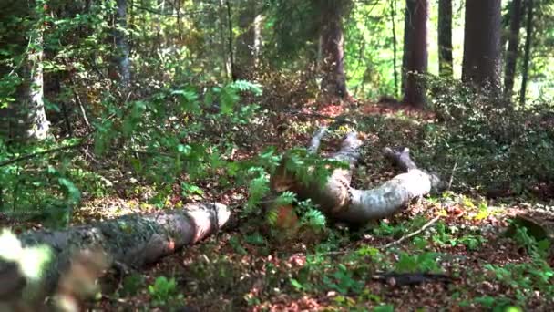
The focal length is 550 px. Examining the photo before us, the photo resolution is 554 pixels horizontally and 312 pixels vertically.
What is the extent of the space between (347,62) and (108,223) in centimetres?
2608

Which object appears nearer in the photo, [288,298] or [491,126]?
[288,298]

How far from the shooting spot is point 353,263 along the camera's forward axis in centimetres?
516

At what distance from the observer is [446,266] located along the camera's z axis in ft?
17.2

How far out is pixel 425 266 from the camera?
499 centimetres

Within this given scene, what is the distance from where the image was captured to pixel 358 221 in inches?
267

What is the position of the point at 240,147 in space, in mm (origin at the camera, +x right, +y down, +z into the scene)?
(-670, -157, 10039)

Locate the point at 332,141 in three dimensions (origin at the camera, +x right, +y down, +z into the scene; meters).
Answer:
(1.10, -0.28, 11.02)

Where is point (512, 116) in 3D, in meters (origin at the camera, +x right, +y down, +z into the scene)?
(4.52, -0.76, 10.61)

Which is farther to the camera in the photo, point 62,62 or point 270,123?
point 270,123

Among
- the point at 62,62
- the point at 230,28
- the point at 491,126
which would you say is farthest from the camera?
the point at 230,28

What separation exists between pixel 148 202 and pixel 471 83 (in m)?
7.67

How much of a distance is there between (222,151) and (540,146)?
545cm

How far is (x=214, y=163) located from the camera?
4559mm

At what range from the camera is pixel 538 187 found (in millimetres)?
8750

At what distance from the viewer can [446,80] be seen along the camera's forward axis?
1168 cm

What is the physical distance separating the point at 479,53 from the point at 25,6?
9.98 meters

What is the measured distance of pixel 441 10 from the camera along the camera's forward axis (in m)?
18.9

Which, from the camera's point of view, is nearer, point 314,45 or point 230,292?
point 230,292

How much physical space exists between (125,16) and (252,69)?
3.61 m

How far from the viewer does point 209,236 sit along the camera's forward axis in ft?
19.2

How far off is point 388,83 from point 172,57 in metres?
23.1

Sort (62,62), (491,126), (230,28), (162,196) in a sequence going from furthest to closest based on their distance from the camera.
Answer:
(230,28), (491,126), (62,62), (162,196)
